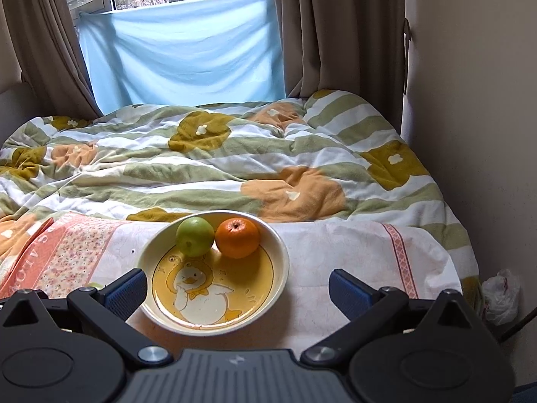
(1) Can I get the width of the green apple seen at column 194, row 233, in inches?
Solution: about 2.0 in
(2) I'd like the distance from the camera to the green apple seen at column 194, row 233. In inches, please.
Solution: about 14.7 in
